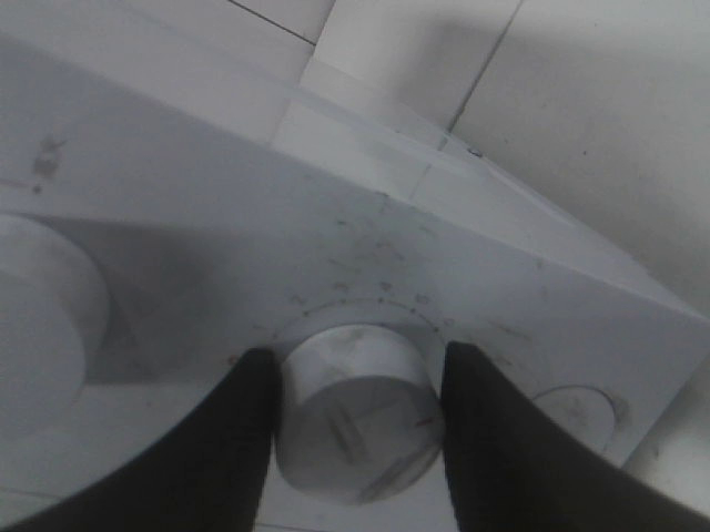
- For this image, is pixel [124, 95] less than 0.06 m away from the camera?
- no
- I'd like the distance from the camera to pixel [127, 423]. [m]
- 0.12 m
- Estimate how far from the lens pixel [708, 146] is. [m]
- 0.21 m
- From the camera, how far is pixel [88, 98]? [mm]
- 94 mm
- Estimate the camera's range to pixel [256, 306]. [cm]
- 11 cm
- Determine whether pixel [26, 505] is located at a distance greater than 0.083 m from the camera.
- yes
